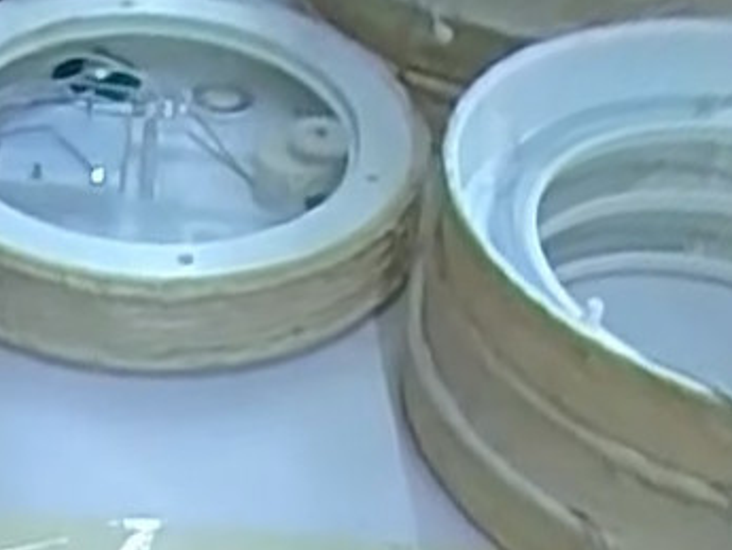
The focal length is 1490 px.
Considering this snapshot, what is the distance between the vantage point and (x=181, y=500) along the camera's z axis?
52.6cm

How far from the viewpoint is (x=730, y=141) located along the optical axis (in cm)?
55.8

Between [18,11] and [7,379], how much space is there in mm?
180

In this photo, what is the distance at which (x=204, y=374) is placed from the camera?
51.5cm

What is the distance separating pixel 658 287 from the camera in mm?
595

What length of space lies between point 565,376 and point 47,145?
246 mm

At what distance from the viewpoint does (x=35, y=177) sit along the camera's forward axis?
55.5 centimetres

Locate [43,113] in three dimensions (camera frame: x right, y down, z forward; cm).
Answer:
(-12.7, -6.4, 57.9)

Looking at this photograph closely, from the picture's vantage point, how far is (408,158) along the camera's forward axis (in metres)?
0.570

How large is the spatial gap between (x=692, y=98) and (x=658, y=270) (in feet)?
0.236

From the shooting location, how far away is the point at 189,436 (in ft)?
1.706

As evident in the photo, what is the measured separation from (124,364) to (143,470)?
0.042 meters

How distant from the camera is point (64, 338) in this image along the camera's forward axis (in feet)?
1.648

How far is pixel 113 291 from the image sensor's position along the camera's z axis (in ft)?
1.609

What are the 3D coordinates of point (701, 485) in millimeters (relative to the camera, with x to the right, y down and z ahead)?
(88, 56, 411)

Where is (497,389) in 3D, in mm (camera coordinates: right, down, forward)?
(37, 34, 445)

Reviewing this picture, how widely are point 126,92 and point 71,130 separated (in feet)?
0.093

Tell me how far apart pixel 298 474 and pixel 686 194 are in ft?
0.574
